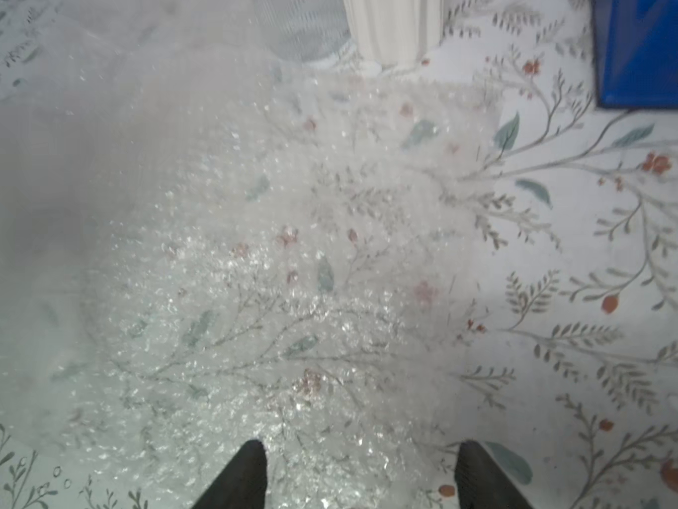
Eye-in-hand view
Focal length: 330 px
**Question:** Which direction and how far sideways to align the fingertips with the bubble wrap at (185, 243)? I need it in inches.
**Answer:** left by 5.5

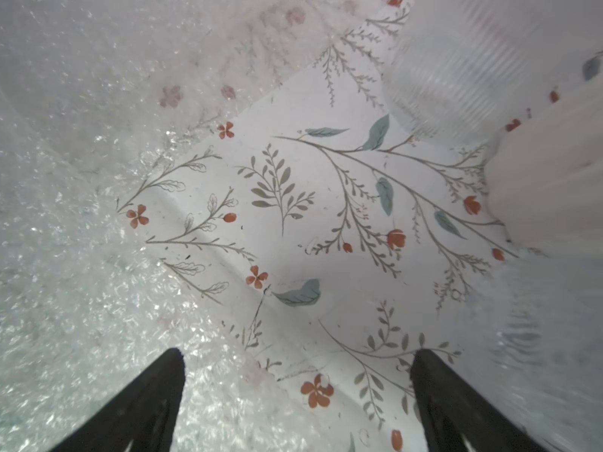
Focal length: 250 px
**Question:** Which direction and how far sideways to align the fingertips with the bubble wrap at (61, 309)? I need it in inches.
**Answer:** left by 5.6

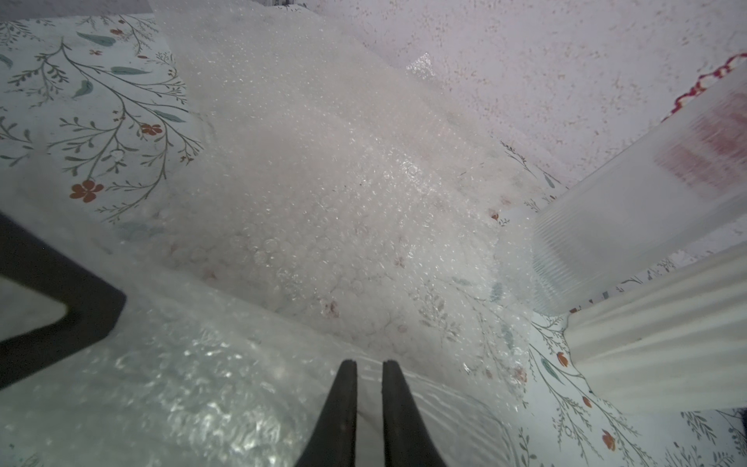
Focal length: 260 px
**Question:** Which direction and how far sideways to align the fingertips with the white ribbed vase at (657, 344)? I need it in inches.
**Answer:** right by 8.1

